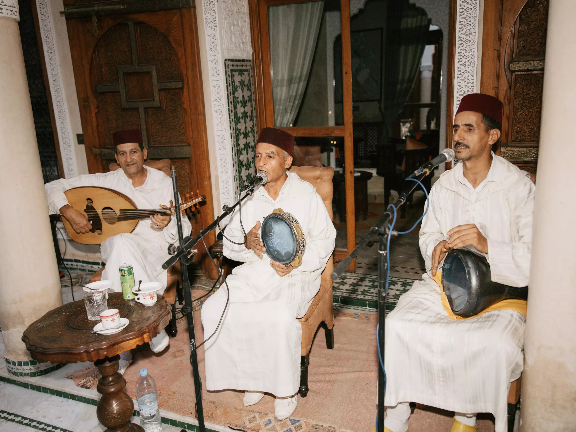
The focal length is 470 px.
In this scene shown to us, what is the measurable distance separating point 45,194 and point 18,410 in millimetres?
1476

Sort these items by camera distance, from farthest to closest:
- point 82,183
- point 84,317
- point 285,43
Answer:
point 285,43 → point 82,183 → point 84,317

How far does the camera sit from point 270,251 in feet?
9.58

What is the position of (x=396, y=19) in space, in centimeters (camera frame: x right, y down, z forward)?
(189, -344, 826)

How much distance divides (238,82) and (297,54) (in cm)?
72

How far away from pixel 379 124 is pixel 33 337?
727 cm

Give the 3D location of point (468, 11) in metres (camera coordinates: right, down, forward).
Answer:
(1.38, -1.55, 3.60)

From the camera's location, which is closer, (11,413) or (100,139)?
(11,413)

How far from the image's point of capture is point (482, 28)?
3574 mm

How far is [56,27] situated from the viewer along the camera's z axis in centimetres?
495

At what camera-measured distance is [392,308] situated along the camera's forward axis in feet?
13.3

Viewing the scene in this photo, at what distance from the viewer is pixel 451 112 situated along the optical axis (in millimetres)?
3859

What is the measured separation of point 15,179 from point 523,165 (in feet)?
12.2

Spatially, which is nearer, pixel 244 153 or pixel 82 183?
pixel 82 183

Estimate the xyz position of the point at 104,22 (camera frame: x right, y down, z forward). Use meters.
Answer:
(-1.85, -1.95, 4.74)

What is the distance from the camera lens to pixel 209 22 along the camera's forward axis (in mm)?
4460

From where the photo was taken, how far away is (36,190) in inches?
128

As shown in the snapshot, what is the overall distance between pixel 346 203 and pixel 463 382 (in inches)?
96.8

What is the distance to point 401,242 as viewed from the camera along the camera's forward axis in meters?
5.73

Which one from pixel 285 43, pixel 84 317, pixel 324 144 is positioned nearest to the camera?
pixel 84 317

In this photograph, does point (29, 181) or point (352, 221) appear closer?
point (29, 181)

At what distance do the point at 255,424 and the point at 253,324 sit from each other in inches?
22.8

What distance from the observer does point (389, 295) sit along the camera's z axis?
14.0ft
